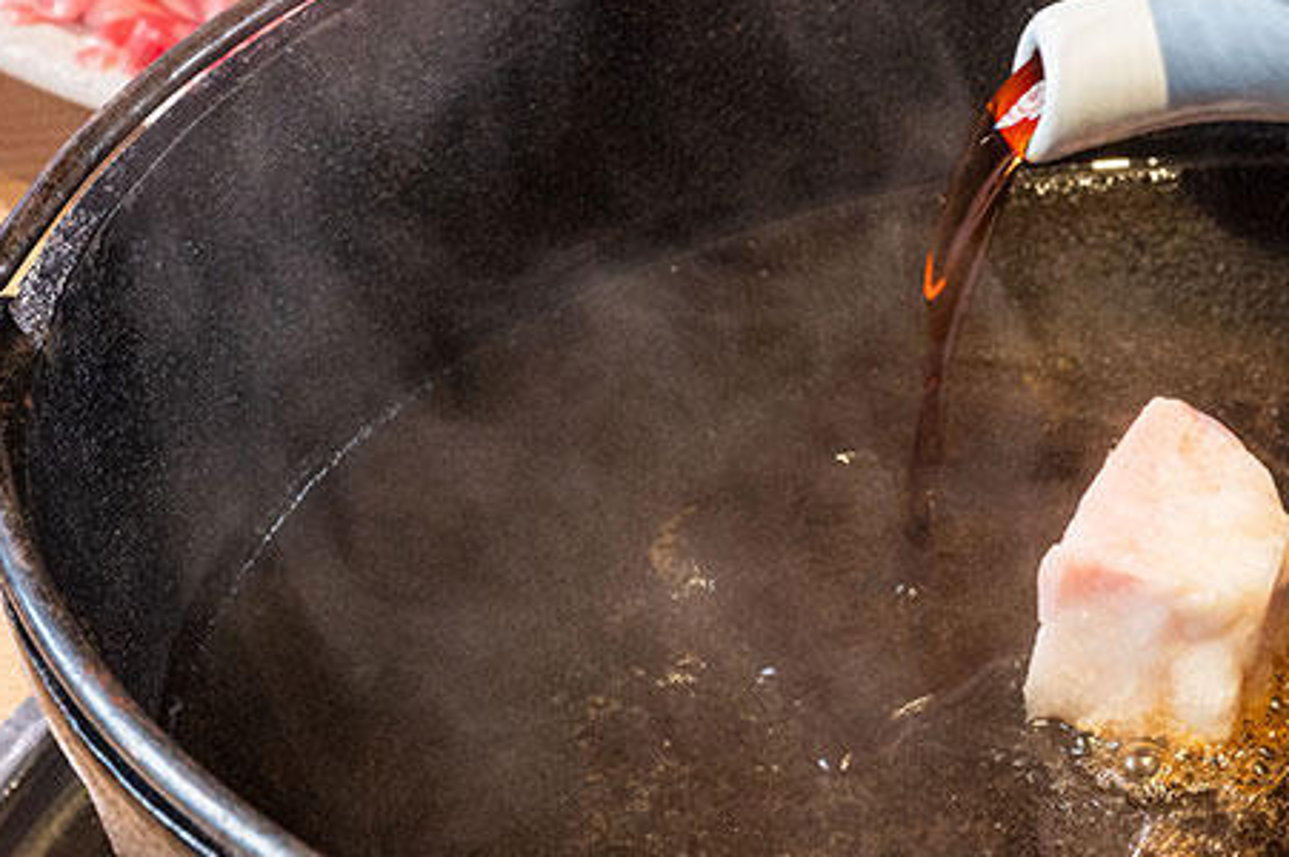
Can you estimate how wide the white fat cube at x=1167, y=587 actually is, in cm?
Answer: 2.5 cm
